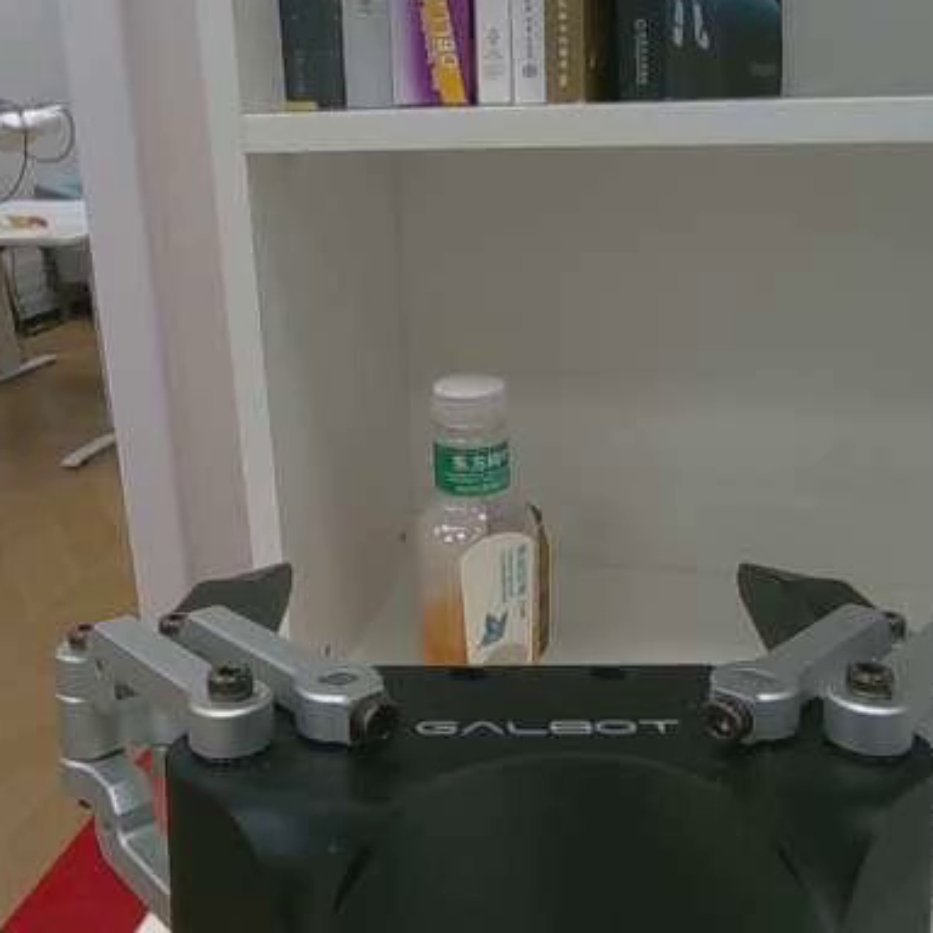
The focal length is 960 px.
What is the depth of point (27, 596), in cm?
226.1
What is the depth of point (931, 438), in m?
0.648
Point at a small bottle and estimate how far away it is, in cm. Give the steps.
Position in the image: (477, 533)
Edge pixels: (418, 522), (534, 516)
Size in pixels = √((534 - 418)² + (522 - 516)²) = 116 px
Physical size ≈ 6.3 cm
Depth = focal length · physical size / size in pixels = 960 · 6.3 / 116 = 52.1 cm
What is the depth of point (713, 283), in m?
0.656
